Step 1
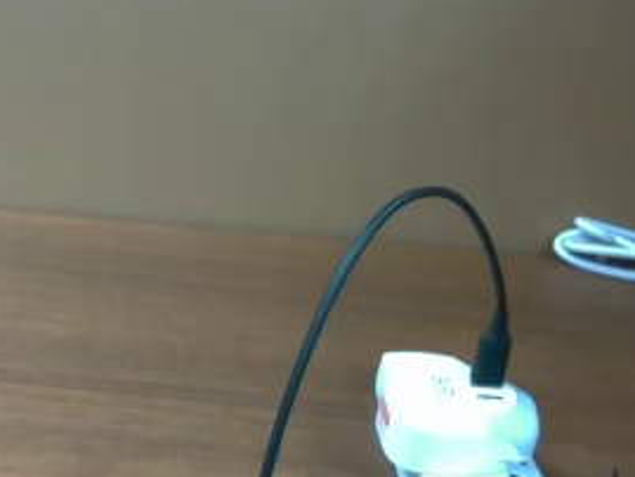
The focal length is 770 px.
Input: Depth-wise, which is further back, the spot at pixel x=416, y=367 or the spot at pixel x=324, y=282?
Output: spot at pixel x=324, y=282
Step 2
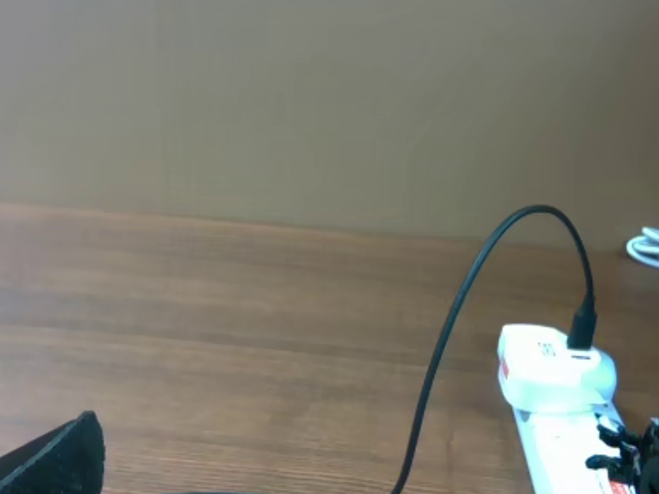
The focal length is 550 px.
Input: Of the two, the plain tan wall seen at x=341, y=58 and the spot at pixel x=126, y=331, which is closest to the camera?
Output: spot at pixel x=126, y=331
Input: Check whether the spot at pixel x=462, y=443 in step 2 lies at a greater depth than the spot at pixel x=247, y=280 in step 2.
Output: No
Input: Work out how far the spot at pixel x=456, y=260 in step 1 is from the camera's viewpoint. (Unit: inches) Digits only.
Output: 25.5
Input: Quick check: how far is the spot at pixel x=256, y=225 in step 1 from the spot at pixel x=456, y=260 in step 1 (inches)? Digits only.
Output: 6.5
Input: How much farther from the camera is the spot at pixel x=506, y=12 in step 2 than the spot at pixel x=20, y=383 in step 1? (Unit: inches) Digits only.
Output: 4.9
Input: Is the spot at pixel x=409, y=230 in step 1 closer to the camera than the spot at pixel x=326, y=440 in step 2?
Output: No
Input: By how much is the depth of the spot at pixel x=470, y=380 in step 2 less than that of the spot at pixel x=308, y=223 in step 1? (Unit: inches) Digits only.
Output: 9.7
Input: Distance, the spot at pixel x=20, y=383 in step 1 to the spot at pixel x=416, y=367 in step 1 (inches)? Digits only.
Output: 8.4
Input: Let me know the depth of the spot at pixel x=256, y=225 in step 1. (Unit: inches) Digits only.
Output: 25.4
